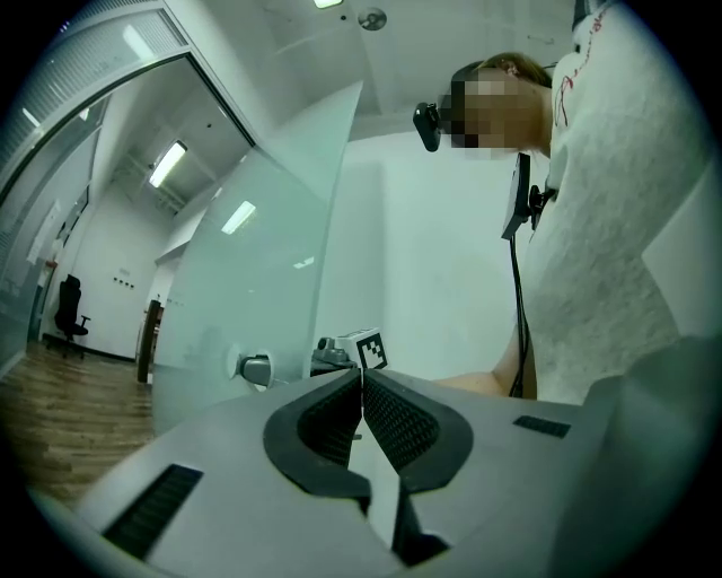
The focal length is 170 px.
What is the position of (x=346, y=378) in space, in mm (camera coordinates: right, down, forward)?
(-9, 55, 95)

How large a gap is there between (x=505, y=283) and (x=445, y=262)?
266 millimetres

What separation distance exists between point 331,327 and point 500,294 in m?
0.664

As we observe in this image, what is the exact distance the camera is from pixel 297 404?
6.5cm

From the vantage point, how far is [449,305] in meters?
0.575

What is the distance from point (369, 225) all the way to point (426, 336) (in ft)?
1.724

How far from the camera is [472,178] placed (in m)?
0.728

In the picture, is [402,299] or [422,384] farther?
[402,299]

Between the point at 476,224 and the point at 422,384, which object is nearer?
the point at 422,384

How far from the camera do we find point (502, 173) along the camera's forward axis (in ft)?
2.316

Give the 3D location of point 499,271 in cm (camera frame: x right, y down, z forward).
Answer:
(55.2, -6.4, 57.3)

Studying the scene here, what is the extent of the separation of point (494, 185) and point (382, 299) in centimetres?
86.6

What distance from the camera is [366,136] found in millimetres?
1063

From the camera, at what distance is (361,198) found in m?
0.809

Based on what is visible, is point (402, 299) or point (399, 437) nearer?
point (399, 437)

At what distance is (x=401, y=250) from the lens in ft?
2.211

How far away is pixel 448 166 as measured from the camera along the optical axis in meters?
0.785

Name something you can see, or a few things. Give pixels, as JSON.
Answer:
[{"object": "metal knob", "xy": [256, 369]}]
